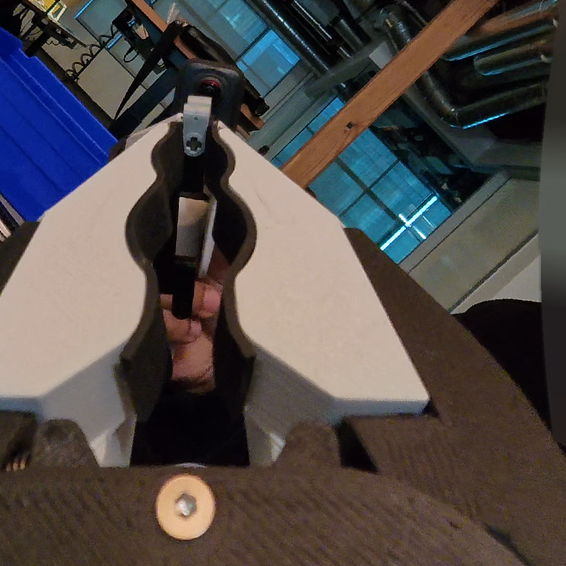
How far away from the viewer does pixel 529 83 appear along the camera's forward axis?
3484mm

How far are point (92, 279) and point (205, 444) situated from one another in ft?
0.919

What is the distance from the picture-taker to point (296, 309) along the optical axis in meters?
0.081

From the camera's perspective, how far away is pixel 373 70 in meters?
4.508

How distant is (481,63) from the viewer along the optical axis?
10.213 feet

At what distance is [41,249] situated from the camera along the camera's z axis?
0.270 feet

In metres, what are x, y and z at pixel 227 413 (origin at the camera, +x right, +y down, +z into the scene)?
(-0.039, 0.080, 0.339)

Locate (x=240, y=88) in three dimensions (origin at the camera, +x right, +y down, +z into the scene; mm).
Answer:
(-27, -126, 302)

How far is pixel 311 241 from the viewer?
9.3cm

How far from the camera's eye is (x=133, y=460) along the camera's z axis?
0.346 metres

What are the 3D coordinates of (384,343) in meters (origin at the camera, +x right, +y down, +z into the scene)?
(0.014, 0.008, 0.079)

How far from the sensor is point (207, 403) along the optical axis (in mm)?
328

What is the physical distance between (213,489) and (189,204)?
0.125 meters

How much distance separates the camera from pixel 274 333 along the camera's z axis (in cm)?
7.7

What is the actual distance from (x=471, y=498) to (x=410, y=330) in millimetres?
23
